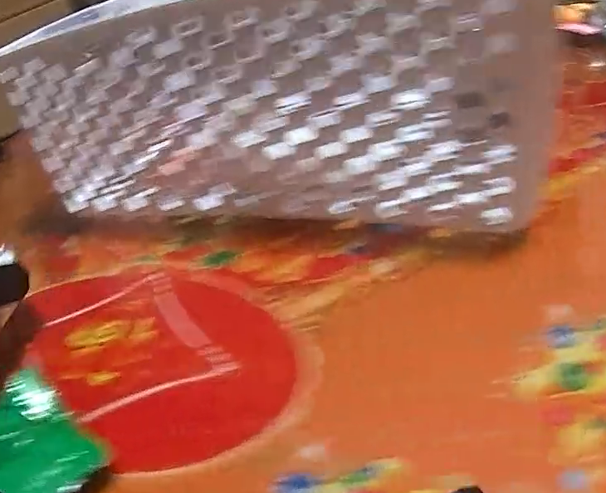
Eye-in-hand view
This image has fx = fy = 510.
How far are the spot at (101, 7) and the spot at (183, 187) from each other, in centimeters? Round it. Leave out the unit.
19
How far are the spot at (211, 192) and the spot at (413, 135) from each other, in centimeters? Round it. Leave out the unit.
10
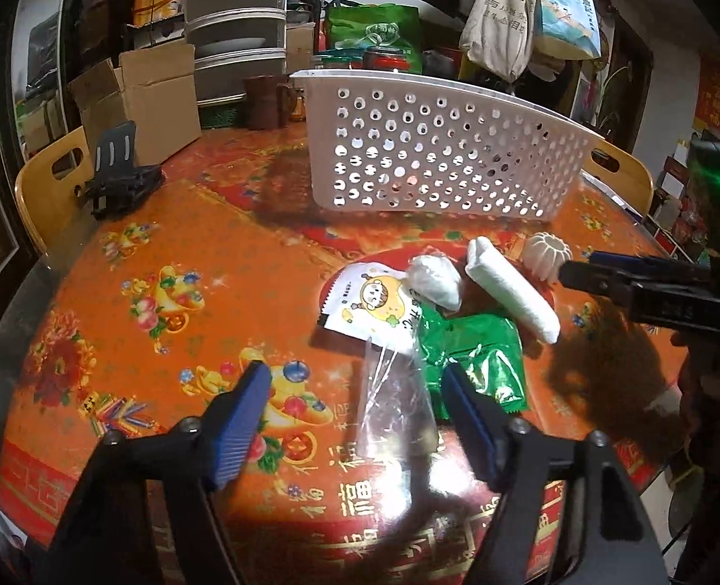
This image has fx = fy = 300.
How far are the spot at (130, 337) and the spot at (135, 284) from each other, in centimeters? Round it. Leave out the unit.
5
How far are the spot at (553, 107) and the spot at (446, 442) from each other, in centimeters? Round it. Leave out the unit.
138
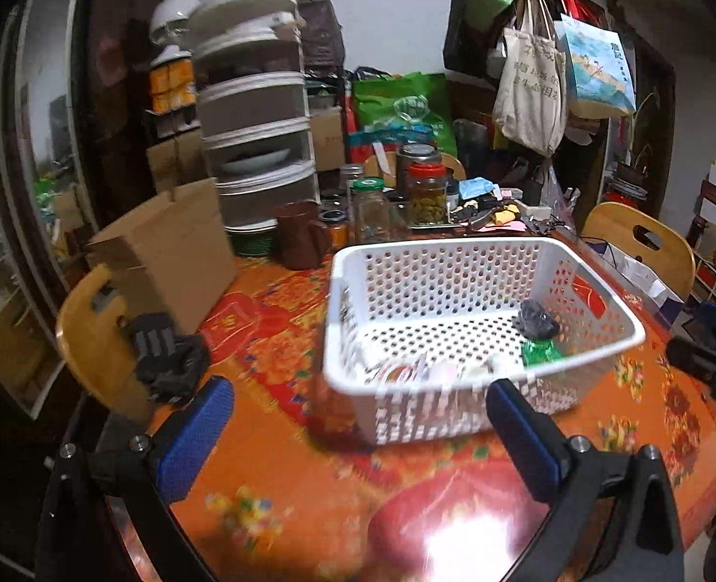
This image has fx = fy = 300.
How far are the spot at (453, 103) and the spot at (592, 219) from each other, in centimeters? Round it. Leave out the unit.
78
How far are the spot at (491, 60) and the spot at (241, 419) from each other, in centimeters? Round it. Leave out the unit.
109
